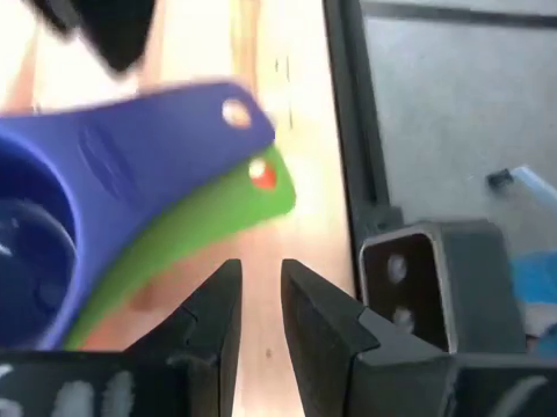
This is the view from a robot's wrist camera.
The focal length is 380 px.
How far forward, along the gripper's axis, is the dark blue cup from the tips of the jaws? 0.9 in
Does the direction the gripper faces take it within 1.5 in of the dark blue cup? no
